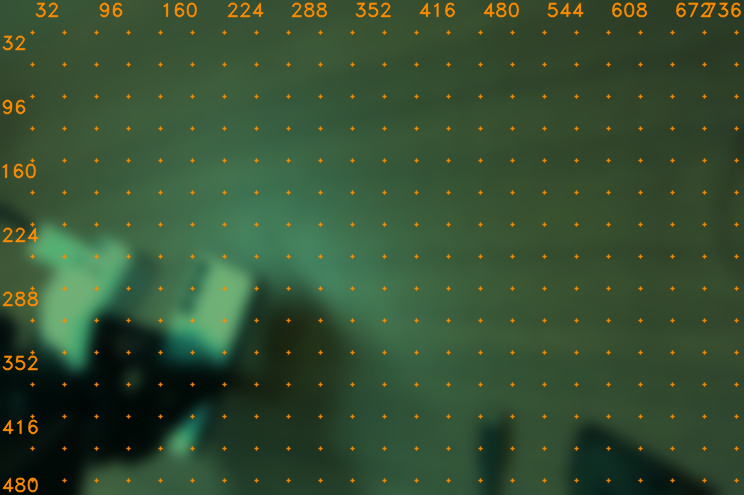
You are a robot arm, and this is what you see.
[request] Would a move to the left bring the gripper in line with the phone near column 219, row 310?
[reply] Yes
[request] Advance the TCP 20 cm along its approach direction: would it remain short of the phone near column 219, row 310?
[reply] Yes
